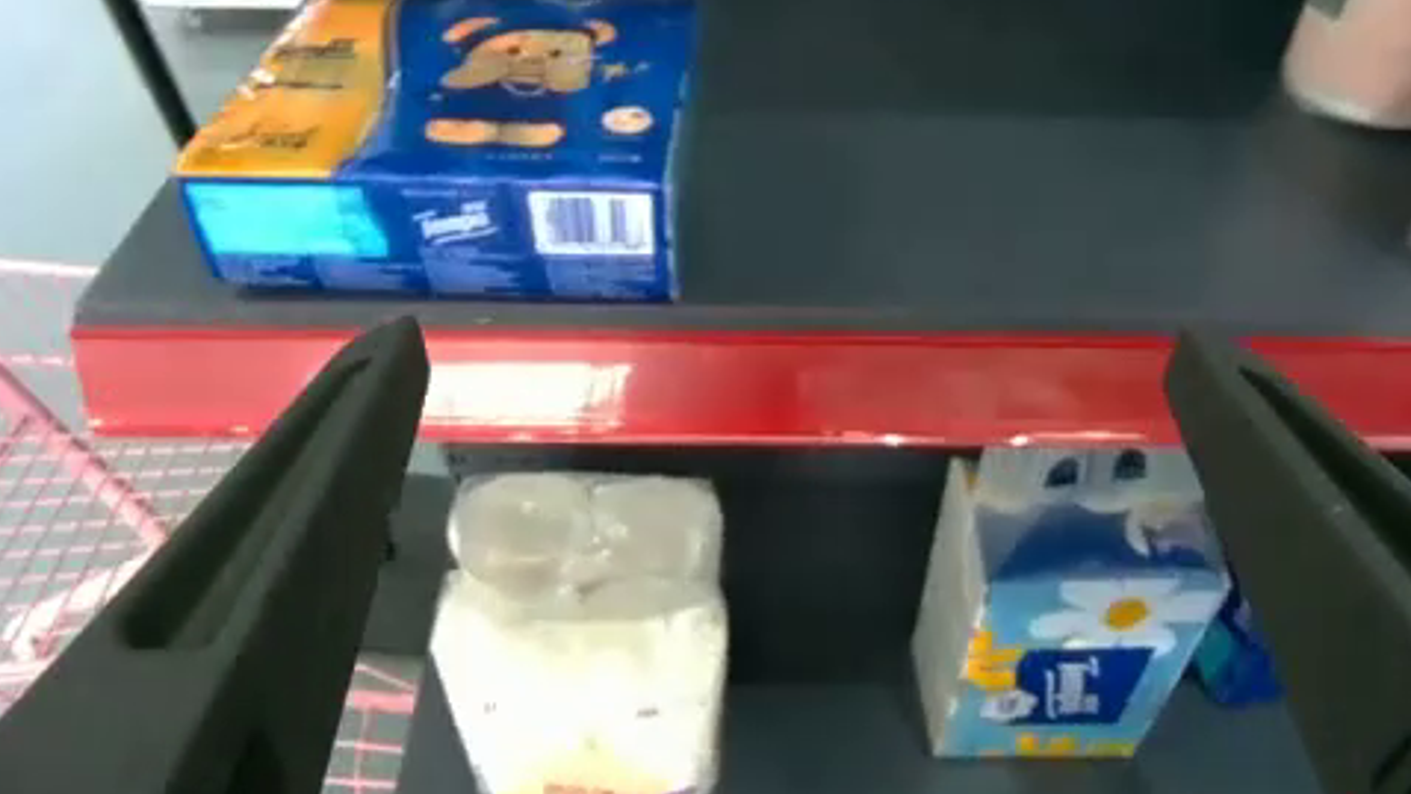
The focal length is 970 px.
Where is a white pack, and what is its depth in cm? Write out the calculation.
Pixel: (577, 636)
Opposite edges: (432, 638), (727, 647)
Size in the image = √((727 − 432)² + (647 − 638)²) = 295 px
True size ≈ 16.8 cm
Depth = focal length × true size ÷ size in the image = 970 × 16.8 ÷ 295 = 55.2 cm
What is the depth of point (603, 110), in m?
0.33
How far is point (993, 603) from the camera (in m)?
0.56
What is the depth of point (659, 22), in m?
0.39
